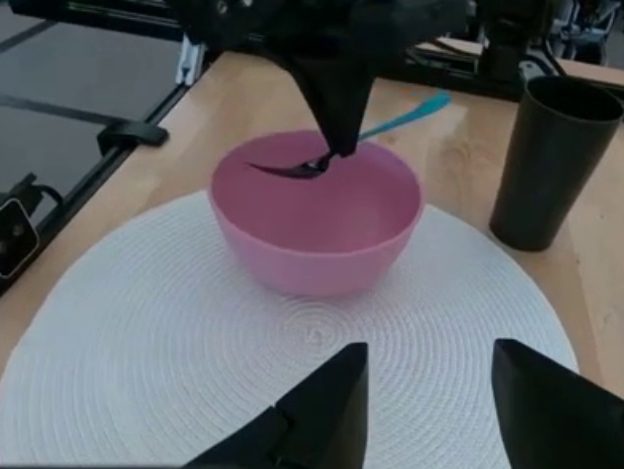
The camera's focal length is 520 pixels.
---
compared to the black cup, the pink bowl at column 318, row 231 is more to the left in this shot.
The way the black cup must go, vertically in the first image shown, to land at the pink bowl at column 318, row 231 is down.
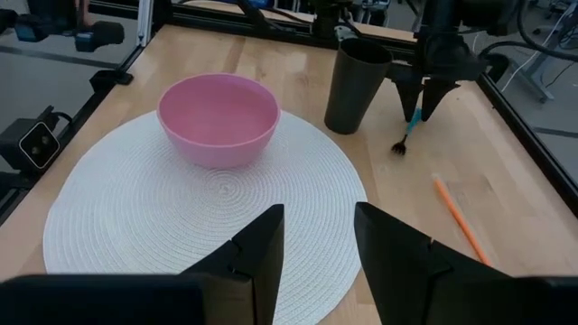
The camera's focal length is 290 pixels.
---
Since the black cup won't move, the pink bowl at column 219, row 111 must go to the right in the image to meet it.
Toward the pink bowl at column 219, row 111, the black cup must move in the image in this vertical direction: down.
